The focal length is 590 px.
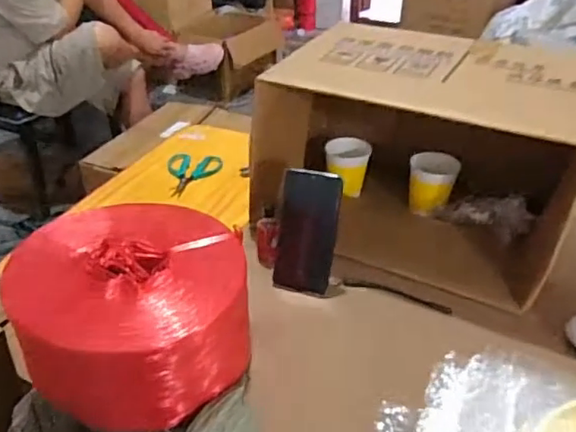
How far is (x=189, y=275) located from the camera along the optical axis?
63.1 cm

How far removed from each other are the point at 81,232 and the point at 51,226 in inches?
1.52

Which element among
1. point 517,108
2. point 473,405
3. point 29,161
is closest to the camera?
point 473,405

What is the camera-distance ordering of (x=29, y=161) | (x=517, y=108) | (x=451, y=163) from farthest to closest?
(x=29, y=161) > (x=451, y=163) > (x=517, y=108)

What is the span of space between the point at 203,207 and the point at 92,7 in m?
1.434

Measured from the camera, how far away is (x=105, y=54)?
2.085 meters

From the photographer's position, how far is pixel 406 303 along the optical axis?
2.768 feet

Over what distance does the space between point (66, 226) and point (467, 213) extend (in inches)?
22.35

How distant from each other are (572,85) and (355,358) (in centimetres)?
45.4

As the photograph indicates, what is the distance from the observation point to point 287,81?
785 millimetres

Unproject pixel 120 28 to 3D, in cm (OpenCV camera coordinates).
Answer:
(-64.8, -72.5, 222.3)

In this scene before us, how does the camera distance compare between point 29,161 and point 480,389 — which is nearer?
point 480,389

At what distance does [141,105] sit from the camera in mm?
2371

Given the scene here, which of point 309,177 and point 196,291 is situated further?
point 309,177

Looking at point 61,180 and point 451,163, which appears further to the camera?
point 61,180

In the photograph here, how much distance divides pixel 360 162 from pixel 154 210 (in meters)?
0.389

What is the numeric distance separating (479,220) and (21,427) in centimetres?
69.9

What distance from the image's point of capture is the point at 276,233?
0.837 m

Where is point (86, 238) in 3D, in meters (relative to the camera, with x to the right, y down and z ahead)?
(-0.248, 0.028, 0.698)

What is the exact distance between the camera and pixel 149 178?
1.094 meters

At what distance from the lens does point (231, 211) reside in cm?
103.6

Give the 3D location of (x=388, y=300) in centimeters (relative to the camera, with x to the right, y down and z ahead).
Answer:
(13.9, 11.9, 84.7)

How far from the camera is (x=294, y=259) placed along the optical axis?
80.3 centimetres
